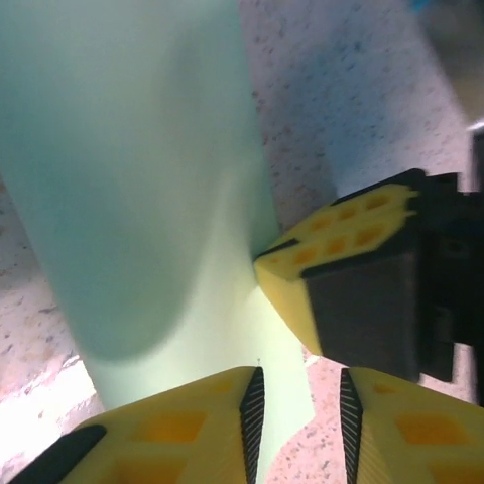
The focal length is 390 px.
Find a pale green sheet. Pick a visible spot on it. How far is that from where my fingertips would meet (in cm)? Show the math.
Where the fingertips would meet: at (301, 385), depth ≈ 9.3 cm
Pale green sheet: at (113, 105), depth ≈ 11.3 cm
Ahead = object depth - fingertip depth = 11.3 - 9.3 = 2.0 cm
Right of the fingertips ≈ -5.4 cm
Down from the fingertips ≈ -7.4 cm
Total distance = √(ahead² + right² + down²) = √(2.0² + (-5.4)² + (-7.4)²) = 9.4 cm
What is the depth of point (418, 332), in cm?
12.0
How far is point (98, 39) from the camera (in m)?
0.107
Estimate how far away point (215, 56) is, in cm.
12.8
